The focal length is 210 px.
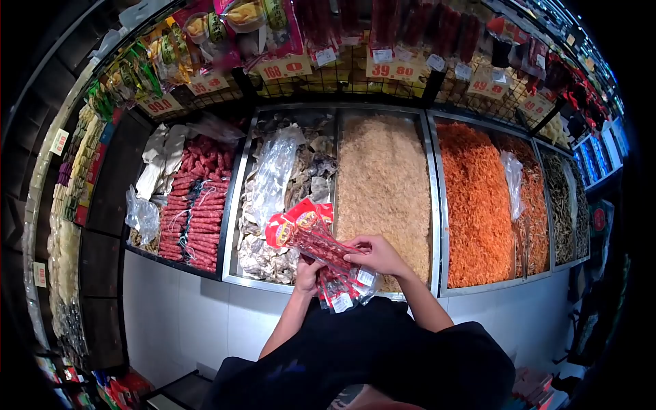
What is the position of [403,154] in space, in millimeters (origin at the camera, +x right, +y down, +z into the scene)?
(297, -176, 652)

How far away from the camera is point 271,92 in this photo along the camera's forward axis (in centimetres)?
84.9

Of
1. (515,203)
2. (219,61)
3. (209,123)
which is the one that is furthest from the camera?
(209,123)

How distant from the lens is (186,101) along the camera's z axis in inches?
34.64

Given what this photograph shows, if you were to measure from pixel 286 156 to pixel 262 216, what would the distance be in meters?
0.205

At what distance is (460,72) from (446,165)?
0.412 m

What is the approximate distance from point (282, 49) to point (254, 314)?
1821 millimetres

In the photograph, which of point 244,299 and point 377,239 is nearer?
point 377,239

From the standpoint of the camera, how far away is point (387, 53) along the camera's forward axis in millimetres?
435

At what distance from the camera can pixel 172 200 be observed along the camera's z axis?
828mm

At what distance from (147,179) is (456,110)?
1.682 m

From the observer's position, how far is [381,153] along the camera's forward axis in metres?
0.663

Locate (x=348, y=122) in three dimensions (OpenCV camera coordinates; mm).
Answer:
(144, -371, 874)

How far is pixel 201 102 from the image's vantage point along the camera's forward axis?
90.6 cm

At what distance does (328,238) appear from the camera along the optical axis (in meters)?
0.470

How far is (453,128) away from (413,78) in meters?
0.306

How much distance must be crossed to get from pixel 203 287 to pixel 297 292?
5.325ft

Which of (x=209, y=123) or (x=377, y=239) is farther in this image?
(x=209, y=123)

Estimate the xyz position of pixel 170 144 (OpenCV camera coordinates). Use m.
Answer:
(-0.829, -0.354, 0.949)

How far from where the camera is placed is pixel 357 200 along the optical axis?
714mm

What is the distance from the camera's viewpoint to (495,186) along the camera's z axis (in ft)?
2.010

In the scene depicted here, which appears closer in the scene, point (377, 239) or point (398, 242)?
point (377, 239)

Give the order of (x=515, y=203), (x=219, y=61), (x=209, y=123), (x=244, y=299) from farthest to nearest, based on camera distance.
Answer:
(x=244, y=299) > (x=209, y=123) > (x=515, y=203) > (x=219, y=61)
